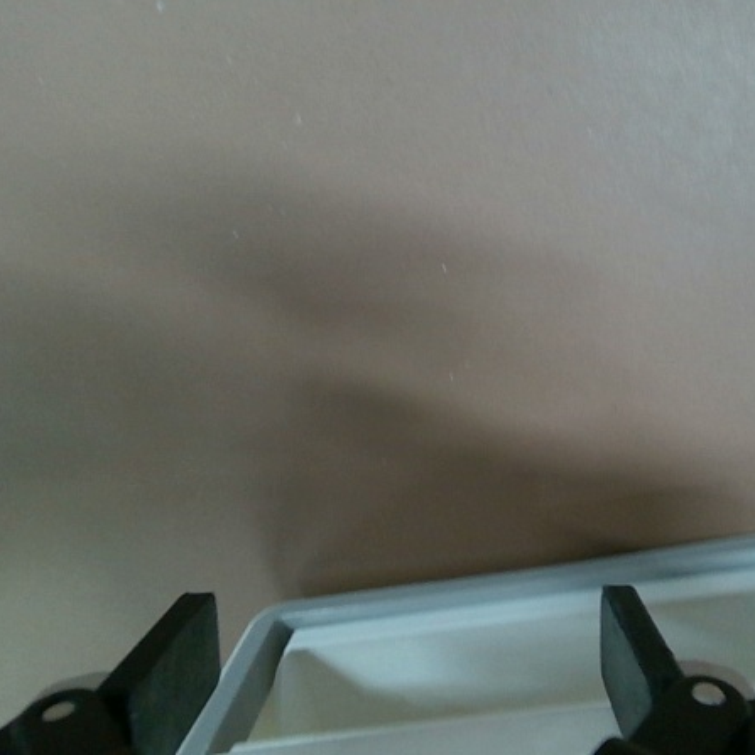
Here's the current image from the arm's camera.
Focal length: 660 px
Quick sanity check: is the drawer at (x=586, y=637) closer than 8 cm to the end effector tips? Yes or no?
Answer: no
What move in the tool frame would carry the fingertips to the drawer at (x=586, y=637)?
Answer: right by 6.4 cm; down by 6.1 cm; forward by 9.7 cm
